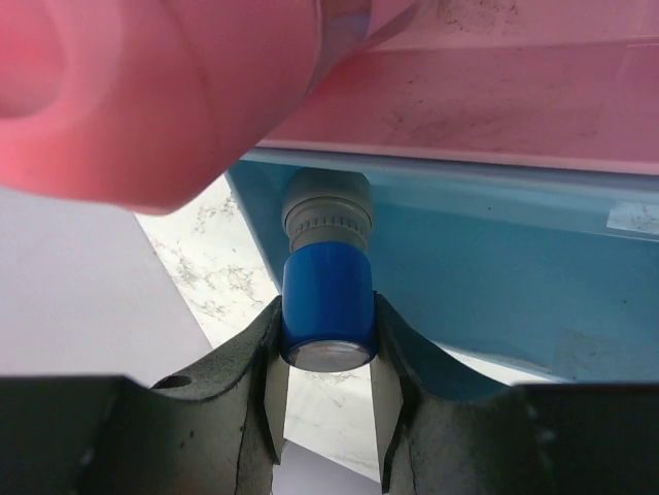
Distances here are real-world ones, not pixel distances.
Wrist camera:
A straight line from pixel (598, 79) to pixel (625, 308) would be 77 millimetres long.
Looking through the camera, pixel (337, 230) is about 124 millimetres away.
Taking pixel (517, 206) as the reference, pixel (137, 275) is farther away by 185 millimetres.
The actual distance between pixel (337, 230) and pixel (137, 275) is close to 289 millimetres.
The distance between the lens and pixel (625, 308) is 135 millimetres.
